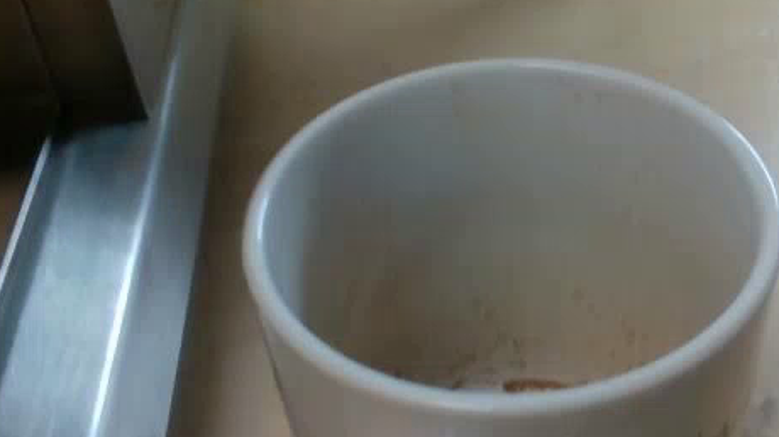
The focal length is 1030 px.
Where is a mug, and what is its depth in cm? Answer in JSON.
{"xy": [520, 326], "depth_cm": 23.1}
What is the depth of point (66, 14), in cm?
23.6
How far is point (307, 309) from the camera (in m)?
0.178
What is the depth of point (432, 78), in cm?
18.6
